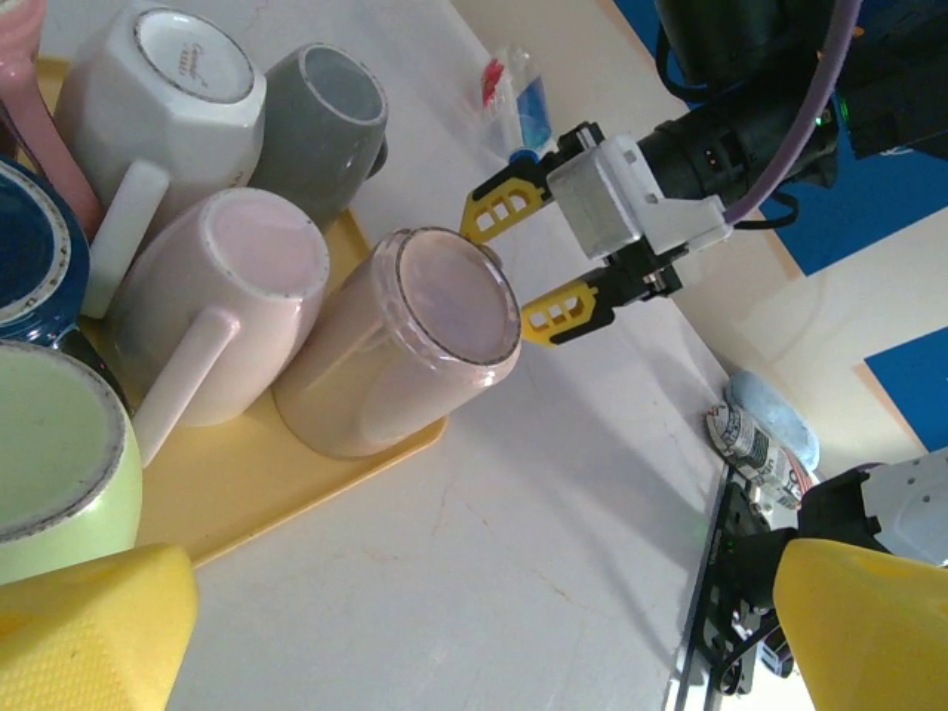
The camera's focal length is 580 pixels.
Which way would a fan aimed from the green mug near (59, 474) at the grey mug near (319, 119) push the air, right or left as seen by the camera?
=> Right
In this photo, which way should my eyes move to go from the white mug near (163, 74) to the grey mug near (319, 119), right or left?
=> Right
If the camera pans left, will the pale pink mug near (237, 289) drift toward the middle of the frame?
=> Yes
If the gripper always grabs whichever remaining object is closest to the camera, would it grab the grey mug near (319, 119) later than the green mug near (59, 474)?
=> Yes
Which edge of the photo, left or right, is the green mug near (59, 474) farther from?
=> Right
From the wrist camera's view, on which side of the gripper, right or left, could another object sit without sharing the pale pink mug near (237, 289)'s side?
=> Right
